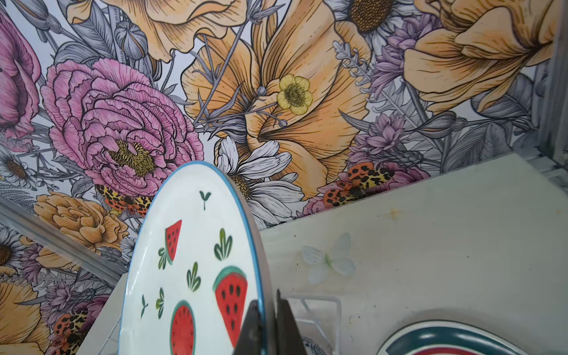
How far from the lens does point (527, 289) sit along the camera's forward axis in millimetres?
277

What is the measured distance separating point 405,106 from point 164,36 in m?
0.396

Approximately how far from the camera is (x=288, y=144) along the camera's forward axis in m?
0.436

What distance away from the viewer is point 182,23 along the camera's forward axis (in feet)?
1.068

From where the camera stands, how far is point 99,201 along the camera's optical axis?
22.45 inches

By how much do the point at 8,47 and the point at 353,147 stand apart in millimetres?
625

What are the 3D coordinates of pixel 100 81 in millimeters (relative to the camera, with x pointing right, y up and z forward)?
(-328, 161, 382)

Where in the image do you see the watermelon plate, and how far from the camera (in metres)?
(194,267), 0.152 metres

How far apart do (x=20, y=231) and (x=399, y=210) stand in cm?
101.8

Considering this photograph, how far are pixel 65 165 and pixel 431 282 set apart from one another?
2.540 ft

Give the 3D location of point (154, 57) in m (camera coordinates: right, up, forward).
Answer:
(-0.212, 0.182, 0.355)

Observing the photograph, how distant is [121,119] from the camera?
42.3 centimetres

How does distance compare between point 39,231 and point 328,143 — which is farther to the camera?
point 39,231

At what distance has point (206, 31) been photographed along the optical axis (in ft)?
1.084

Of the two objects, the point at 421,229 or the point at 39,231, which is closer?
the point at 421,229

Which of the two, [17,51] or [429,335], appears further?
[17,51]

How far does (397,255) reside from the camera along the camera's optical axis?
1.213 feet

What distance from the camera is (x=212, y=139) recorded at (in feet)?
1.436
